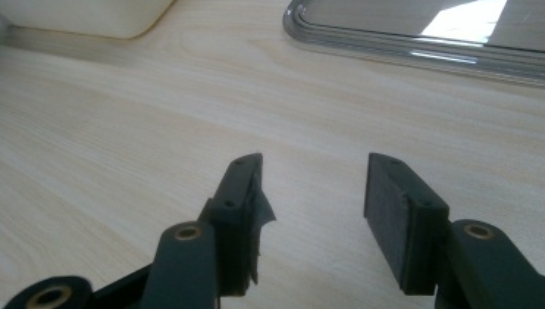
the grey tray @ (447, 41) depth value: 16.5cm
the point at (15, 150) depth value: 25.4cm
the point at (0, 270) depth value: 19.4cm
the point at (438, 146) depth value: 14.1cm
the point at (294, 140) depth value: 16.9cm
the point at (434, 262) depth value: 7.2cm
